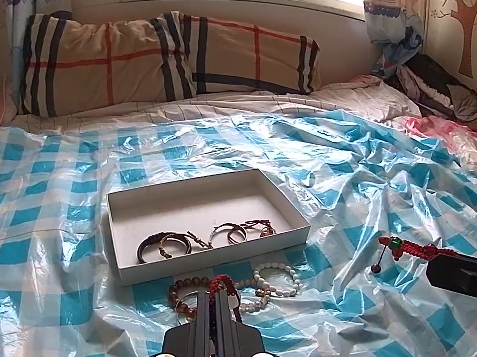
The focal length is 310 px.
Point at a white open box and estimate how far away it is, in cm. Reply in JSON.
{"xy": [128, 254], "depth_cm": 44.7}
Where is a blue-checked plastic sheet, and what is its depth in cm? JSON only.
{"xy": [9, 298], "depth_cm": 34.2}
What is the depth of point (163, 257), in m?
0.44
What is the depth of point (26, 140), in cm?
74.8
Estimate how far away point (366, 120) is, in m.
0.80
